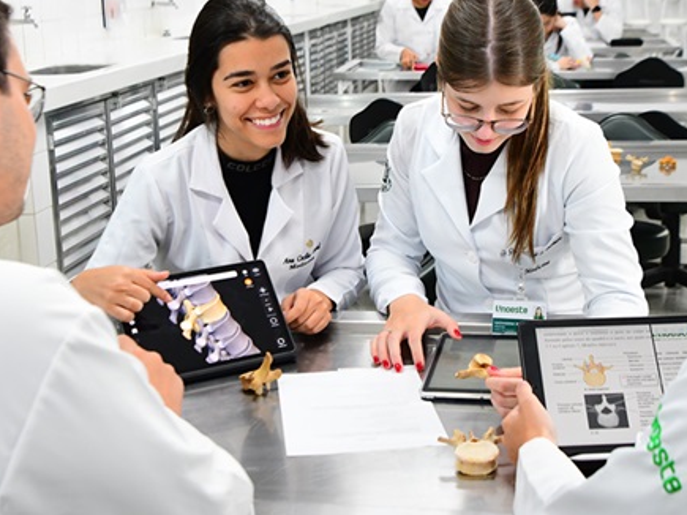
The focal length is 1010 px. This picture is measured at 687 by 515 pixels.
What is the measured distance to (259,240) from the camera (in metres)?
2.24

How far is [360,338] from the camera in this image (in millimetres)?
1890

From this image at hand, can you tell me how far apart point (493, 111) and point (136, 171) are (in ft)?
2.51

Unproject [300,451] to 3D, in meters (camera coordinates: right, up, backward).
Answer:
(-0.06, -0.27, -1.42)

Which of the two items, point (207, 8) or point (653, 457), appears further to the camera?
point (207, 8)

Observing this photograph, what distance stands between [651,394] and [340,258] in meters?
1.06

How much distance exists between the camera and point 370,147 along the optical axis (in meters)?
3.77

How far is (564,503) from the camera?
1.13 meters

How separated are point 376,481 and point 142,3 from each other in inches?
188

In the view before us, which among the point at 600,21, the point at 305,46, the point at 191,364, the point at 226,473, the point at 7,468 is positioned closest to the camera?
the point at 7,468

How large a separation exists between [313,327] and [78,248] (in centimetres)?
167

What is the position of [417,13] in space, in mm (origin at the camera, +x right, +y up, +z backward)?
(554, 1821, -7525)

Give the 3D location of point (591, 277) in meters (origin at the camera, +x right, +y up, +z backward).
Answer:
(0.49, -0.04, -1.99)

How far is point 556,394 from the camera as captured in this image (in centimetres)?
142

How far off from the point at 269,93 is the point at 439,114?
40 cm

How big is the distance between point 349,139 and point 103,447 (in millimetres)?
3544

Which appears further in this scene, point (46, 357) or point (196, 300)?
point (196, 300)

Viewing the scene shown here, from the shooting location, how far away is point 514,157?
2.10 metres

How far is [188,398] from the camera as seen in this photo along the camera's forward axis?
161cm

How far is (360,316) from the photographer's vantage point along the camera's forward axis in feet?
6.64

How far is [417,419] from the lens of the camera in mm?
1507

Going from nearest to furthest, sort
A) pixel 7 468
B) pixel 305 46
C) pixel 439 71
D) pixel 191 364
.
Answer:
pixel 7 468 < pixel 191 364 < pixel 439 71 < pixel 305 46
